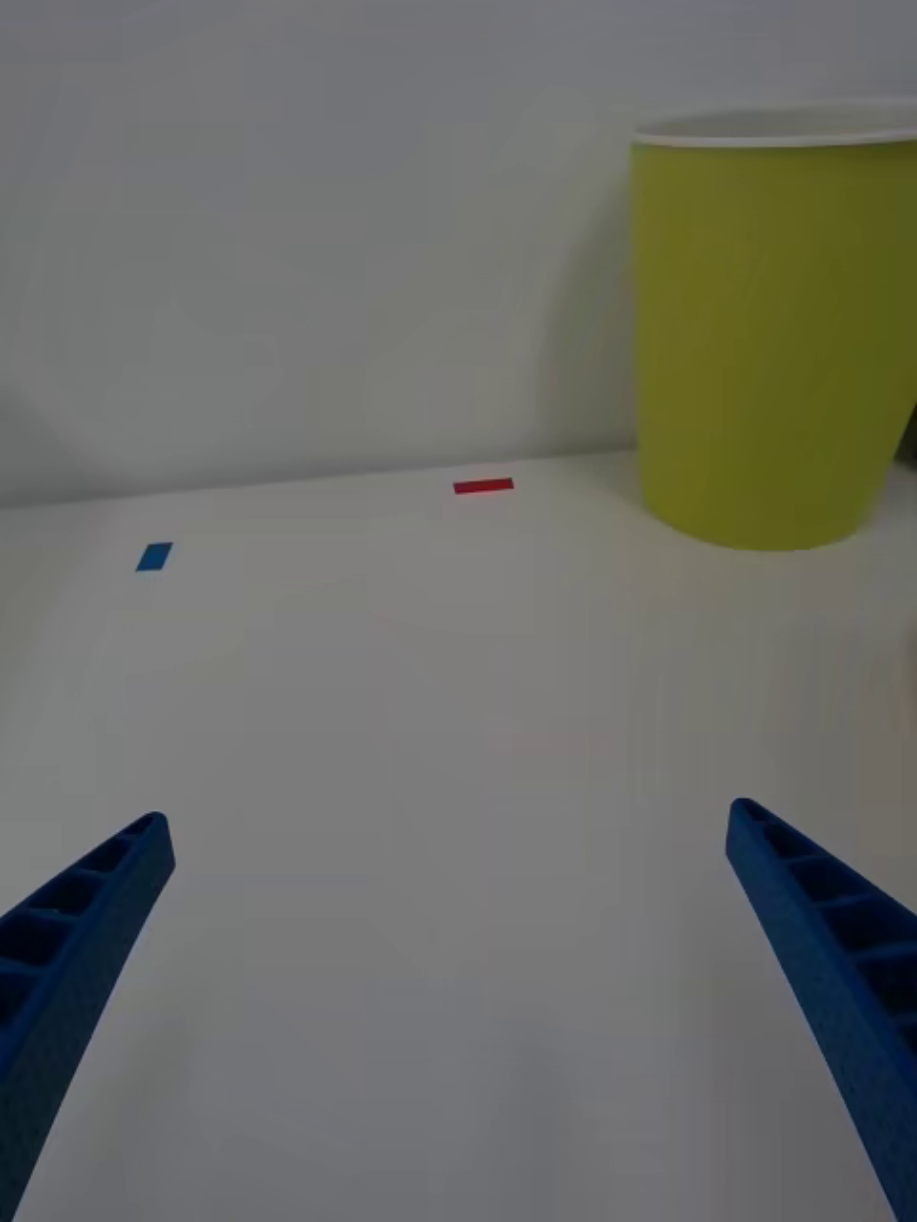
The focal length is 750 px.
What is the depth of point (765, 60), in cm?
47.2
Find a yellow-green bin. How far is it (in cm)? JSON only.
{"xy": [776, 346], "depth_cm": 39.5}
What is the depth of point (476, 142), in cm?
49.1
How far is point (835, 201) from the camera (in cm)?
34.1
